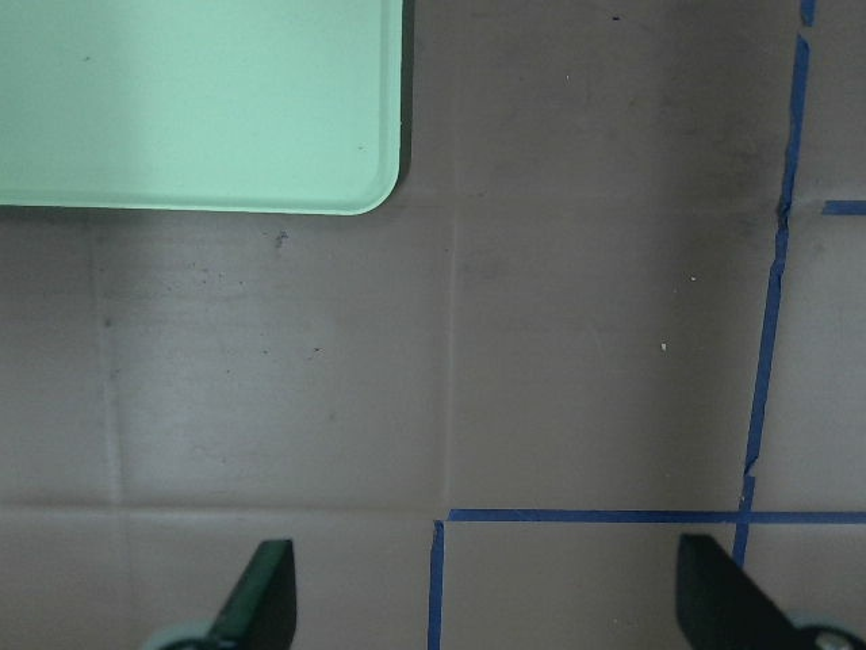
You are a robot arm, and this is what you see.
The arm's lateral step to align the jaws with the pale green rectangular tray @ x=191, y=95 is 18 centimetres to the left.
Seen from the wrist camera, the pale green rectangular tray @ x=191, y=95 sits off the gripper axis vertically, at 18 centimetres up.
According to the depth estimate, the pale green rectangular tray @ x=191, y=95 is 41 centimetres from the camera.
